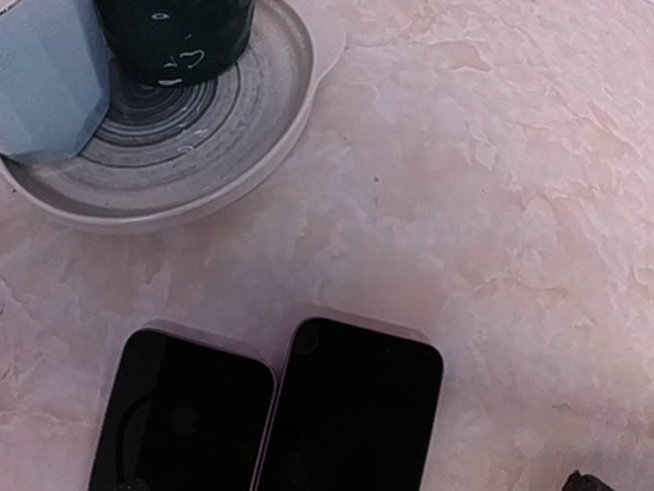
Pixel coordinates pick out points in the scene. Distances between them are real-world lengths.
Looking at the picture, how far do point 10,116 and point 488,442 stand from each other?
262mm

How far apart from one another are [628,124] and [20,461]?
1.410ft

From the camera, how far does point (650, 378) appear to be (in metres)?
0.238

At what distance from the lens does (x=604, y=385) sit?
9.20 inches

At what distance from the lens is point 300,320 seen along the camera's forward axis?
0.228 metres

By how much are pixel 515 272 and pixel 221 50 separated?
0.195 m

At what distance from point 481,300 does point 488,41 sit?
19.0 cm

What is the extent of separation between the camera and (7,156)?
20.7 centimetres

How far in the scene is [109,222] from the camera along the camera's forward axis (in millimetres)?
207

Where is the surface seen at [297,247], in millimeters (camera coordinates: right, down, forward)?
(-14, 1, 241)

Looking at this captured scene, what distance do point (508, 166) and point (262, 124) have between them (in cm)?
14.3

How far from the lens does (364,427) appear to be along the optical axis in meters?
0.204

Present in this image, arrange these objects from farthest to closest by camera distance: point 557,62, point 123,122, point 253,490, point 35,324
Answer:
1. point 557,62
2. point 123,122
3. point 35,324
4. point 253,490

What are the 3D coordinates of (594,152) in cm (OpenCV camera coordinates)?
(17.7, -6.4, 29.2)

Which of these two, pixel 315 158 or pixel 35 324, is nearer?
pixel 35 324

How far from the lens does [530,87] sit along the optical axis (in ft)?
0.996

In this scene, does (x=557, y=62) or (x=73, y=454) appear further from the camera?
(x=557, y=62)

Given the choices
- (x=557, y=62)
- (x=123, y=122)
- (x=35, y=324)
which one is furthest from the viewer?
(x=557, y=62)

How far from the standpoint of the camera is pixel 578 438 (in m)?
0.221

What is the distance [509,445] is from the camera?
0.217m

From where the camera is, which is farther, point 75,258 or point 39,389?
point 75,258

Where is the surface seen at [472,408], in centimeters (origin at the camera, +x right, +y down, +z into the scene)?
(7.0, 7.8, 22.2)

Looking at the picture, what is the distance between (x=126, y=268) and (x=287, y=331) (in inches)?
3.34
